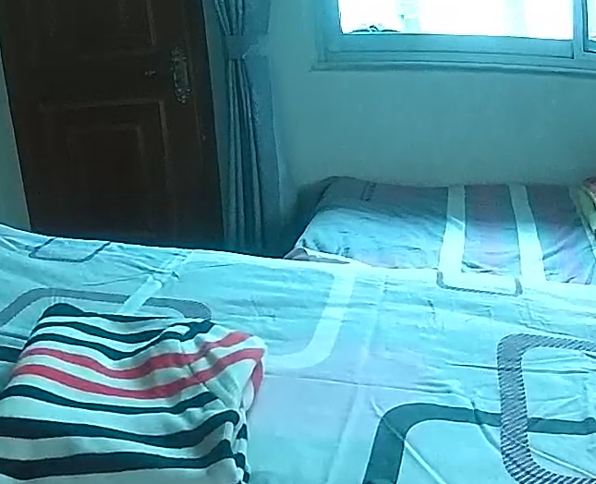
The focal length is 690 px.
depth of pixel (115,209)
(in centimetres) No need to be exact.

258 centimetres

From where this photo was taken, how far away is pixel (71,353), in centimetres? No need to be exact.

63 centimetres

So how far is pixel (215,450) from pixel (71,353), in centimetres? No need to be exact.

21 centimetres

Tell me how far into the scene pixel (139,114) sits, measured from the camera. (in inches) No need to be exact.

96 inches

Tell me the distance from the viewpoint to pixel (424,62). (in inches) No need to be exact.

86 inches

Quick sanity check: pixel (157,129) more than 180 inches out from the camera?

no

